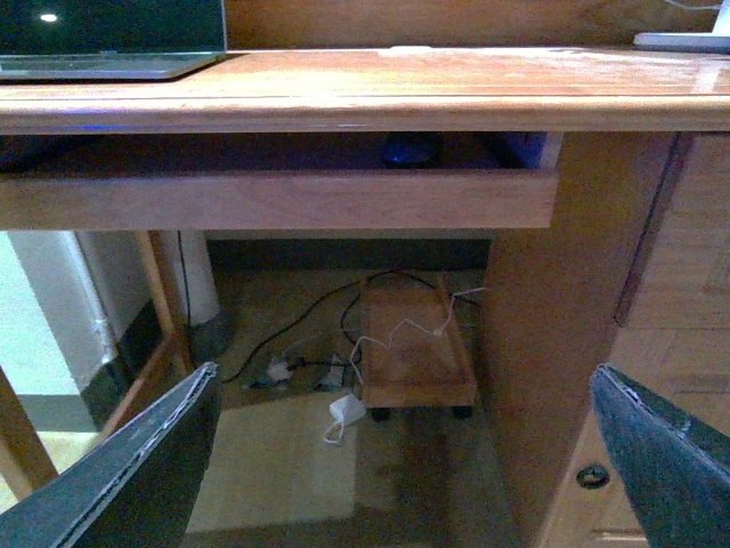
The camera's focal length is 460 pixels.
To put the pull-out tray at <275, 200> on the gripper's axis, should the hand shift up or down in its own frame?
down
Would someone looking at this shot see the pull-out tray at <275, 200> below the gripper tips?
no
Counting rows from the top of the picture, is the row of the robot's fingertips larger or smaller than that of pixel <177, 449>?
smaller
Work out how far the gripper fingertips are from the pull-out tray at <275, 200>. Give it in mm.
300 mm
